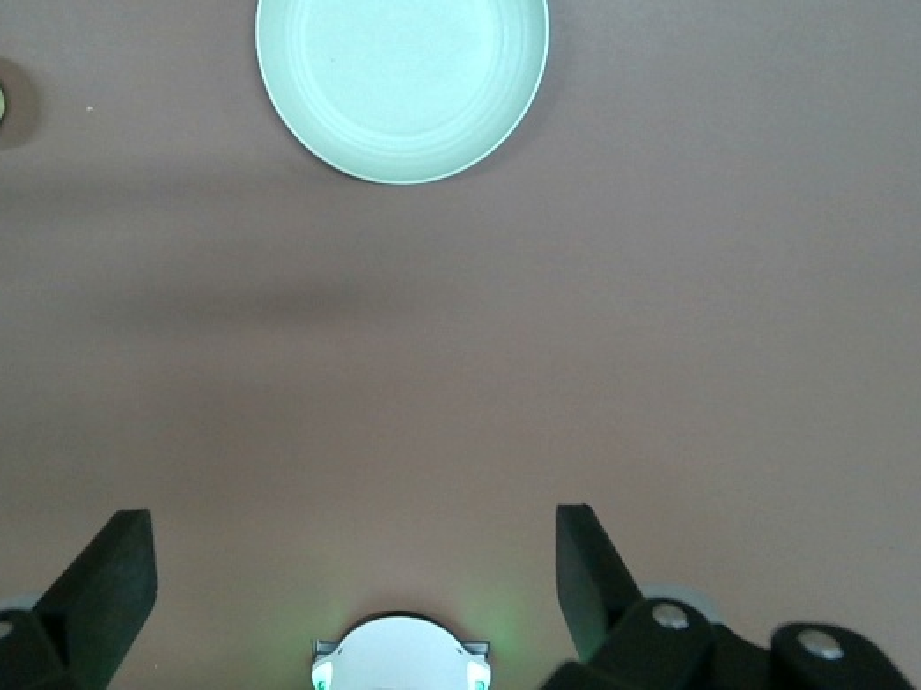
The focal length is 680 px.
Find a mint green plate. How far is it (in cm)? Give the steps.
Location: (402, 20)
Opposite edges: (257, 30), (548, 30)
Size in the image = 548 − 257 = 291 px
True size ≈ 22.2 cm
Distance from the camera = focal length × true size ÷ size in the image = 680 × 22.2 ÷ 291 = 51.9 cm
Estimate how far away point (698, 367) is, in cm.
59.3
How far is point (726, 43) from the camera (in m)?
0.525
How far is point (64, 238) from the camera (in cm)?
58.5
